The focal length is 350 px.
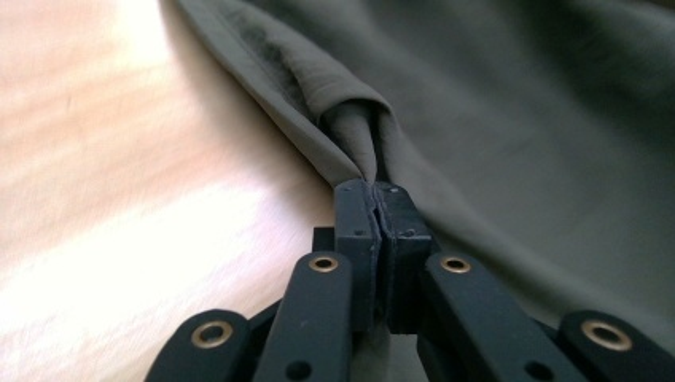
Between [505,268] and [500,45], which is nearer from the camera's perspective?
[505,268]

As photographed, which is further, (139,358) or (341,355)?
(139,358)

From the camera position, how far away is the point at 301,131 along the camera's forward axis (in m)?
0.13

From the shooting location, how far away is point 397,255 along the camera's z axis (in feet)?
0.26

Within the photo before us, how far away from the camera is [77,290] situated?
0.11 m

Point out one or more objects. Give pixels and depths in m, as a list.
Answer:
- fabric (351, 136): 0.135 m

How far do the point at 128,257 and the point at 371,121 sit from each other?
105 mm

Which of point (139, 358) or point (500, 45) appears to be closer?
point (139, 358)

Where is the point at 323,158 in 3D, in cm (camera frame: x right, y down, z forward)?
(-0.5, -1.2, 13.0)

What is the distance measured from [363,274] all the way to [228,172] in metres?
0.08

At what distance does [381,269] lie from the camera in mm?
87

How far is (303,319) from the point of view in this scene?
5.8 centimetres

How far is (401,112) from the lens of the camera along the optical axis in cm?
16.9

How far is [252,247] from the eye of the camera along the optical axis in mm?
128

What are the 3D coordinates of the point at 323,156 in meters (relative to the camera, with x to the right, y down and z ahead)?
(-0.005, -0.013, 0.130)

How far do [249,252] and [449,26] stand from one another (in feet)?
0.53

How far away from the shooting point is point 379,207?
0.10m

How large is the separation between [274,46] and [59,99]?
89 mm
